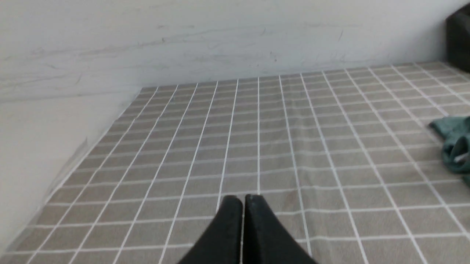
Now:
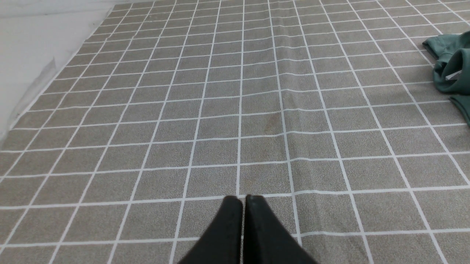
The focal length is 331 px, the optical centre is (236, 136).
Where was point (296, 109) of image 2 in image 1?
[312, 187]
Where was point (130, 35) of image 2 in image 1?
[155, 116]
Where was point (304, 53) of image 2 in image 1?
[316, 133]
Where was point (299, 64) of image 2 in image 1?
[313, 143]
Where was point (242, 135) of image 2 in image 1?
hidden
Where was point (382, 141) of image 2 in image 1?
[398, 220]
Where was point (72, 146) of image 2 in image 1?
[101, 221]
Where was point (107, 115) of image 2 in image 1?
[134, 191]
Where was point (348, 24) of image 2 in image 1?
[356, 105]
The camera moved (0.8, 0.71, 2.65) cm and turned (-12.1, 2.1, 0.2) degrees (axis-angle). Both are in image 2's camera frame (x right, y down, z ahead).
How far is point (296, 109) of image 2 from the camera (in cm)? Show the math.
Match in image 1: (312, 187)
Lens distortion: small
With the camera's turn undone = (312, 187) rotated by (12.1, -2.1, -0.2) degrees = (299, 116)
Shift in y = 116 - 109 = 7 px, too small to triangulate
Depth by eye ~ 37.4 cm
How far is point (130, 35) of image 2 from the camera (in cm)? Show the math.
Match in image 1: (155, 116)
Lens distortion: small
With the camera's turn undone = (155, 116) rotated by (12.1, -2.1, -0.2) degrees = (139, 44)
Shift in x = 139 - 130 = 9 px, too small to triangulate
Depth by eye ~ 59.1 cm
